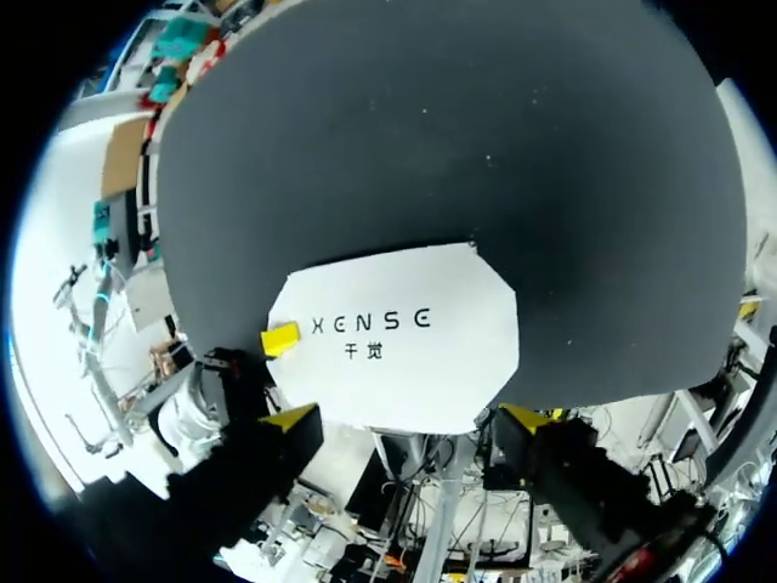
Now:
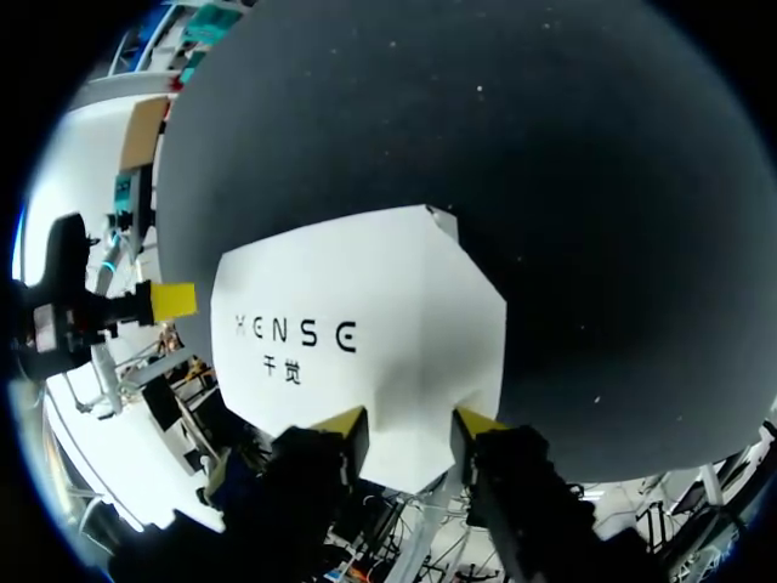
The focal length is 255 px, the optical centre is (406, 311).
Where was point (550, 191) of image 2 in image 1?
[530, 223]
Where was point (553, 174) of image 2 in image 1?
[532, 212]
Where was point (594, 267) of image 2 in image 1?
[558, 265]
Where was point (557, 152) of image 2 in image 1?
[534, 198]
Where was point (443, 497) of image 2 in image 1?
[457, 470]
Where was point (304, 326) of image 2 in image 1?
[387, 316]
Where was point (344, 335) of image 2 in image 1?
[420, 317]
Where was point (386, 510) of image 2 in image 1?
[405, 494]
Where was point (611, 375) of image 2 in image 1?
[578, 327]
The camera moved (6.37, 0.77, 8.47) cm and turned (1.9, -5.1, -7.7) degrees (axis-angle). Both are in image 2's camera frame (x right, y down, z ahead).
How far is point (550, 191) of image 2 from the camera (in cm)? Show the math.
Match in image 1: (530, 223)
Lens distortion: too large to triangulate
Depth by eye: about 11.0 cm
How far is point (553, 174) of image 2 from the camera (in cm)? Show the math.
Match in image 1: (532, 212)
Lens distortion: too large to triangulate
Depth by eye: about 10.6 cm
